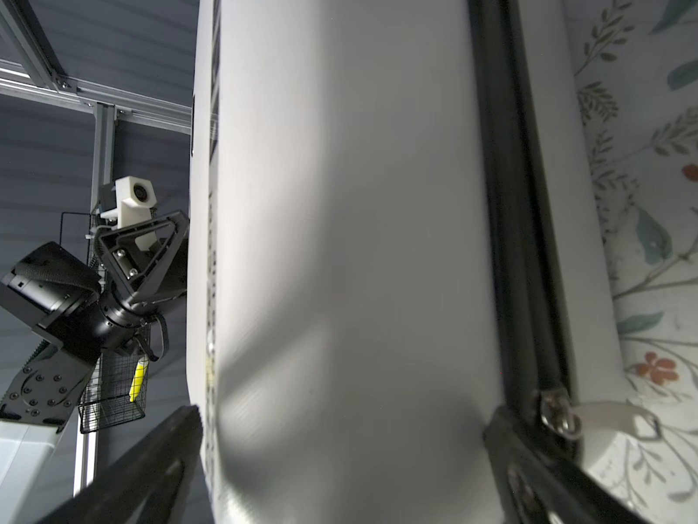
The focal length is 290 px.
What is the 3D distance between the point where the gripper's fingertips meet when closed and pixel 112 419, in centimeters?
74.0

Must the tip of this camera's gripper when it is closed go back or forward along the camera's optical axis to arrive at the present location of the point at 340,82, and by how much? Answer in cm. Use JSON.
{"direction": "back", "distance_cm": 1.8}

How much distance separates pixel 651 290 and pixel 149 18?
0.672m

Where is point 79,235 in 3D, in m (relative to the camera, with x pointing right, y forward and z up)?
(-0.556, 0.593, 0.052)

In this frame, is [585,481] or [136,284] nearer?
[585,481]

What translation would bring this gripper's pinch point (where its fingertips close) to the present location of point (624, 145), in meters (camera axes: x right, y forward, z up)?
(0.163, 0.077, 0.112)

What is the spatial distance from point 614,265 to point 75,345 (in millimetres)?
481

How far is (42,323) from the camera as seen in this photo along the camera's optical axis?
29.7 centimetres

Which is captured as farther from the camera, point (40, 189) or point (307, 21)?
point (40, 189)

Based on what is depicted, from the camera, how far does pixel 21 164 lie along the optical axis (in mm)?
558

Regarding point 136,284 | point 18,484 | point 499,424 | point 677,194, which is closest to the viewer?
point 499,424

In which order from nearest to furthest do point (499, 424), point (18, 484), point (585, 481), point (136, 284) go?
point (585, 481), point (499, 424), point (136, 284), point (18, 484)

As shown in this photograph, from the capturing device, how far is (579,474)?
6.6 cm

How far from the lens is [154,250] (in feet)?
0.948

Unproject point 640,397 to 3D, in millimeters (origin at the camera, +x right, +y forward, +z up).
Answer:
(162, 166, -70)

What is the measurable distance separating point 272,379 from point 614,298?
0.201 metres

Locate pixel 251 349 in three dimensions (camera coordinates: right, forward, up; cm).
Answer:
(-3.0, 9.0, -2.5)

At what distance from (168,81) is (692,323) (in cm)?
80.1

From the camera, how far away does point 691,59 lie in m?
0.150

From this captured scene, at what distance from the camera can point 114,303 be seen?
0.316 m

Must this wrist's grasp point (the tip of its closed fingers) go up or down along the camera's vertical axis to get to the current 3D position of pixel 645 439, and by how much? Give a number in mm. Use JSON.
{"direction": "down", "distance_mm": 42}

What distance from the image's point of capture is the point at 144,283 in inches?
10.24

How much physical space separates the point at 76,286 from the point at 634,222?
476mm

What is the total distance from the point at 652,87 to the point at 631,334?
129mm

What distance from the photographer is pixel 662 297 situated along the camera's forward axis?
0.159 metres

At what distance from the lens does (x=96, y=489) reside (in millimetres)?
62

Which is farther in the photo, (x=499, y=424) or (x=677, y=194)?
(x=677, y=194)
